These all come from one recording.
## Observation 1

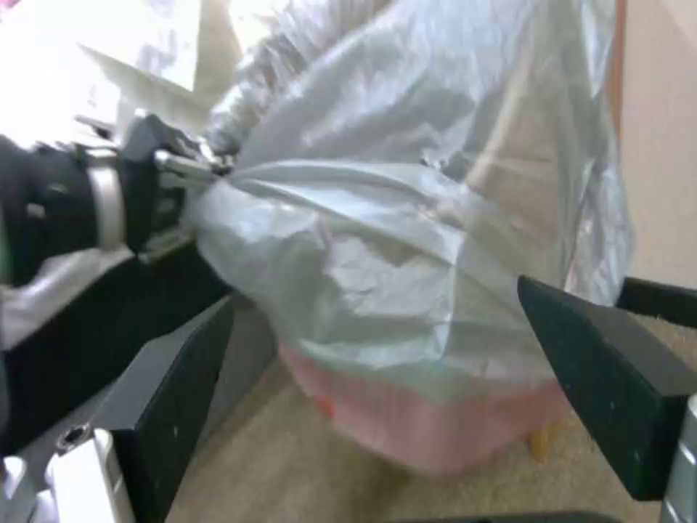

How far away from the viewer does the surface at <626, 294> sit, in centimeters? 63.6
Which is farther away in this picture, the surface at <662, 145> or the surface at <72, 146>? surface at <662, 145>
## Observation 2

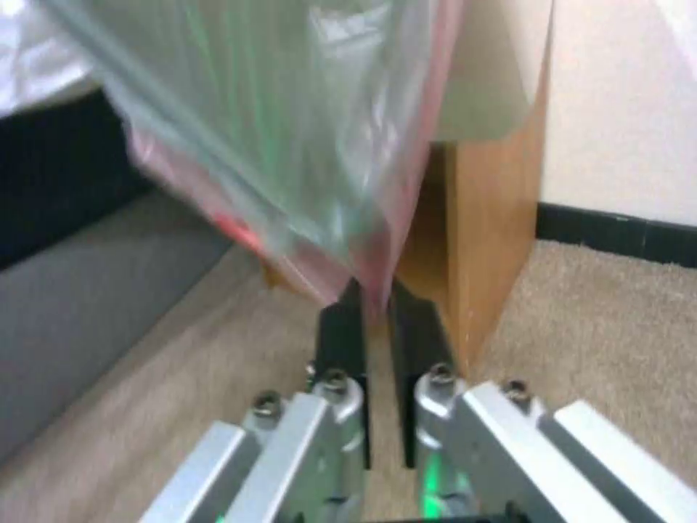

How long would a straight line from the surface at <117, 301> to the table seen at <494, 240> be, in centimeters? 59.7
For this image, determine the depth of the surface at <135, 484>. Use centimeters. 44.2
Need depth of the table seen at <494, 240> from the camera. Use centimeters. 46.1
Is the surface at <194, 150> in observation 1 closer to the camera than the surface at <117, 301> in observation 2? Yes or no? yes
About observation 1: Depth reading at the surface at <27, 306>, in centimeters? 41.8
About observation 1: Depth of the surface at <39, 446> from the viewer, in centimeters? 46.4
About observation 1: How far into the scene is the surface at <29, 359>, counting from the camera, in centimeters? 44.0
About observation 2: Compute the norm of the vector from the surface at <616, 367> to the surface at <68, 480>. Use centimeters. 69.2
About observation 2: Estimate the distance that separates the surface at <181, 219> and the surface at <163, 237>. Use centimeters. 4.9
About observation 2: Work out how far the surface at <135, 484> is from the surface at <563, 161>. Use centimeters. 71.4
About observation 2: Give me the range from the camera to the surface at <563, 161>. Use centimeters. 57.0
